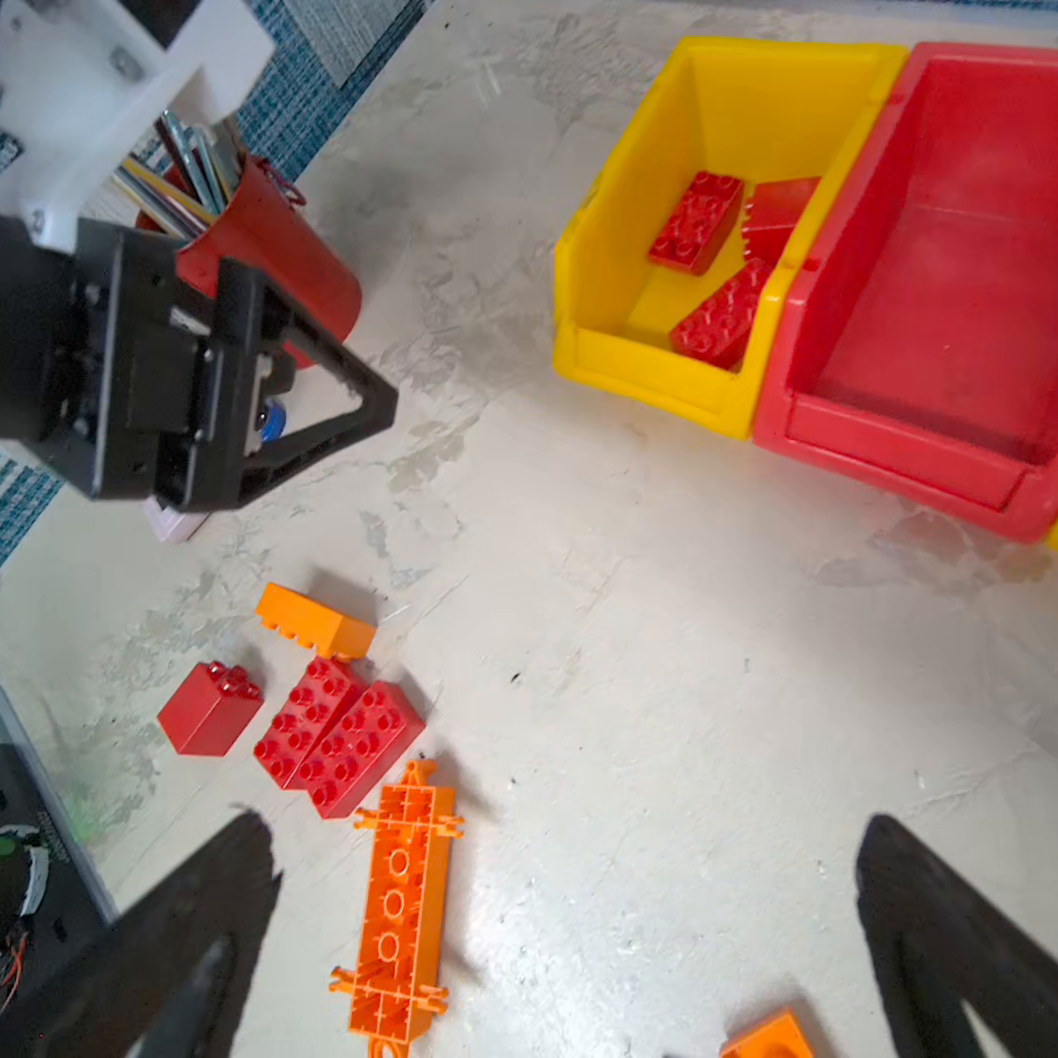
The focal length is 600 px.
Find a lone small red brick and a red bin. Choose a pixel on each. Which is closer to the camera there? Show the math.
Lone small red brick: pixel (210, 706), depth ≈ 34.6 cm
Red bin: pixel (910, 458), depth ≈ 25.6 cm
Compare the depths: 25.6 < 34.6
Closer to the camera: red bin
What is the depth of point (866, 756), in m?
0.257
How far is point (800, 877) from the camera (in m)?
0.250
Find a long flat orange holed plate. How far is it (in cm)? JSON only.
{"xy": [401, 906], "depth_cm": 28.3}
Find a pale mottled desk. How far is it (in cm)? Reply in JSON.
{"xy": [736, 641], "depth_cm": 29.1}
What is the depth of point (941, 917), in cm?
7.5
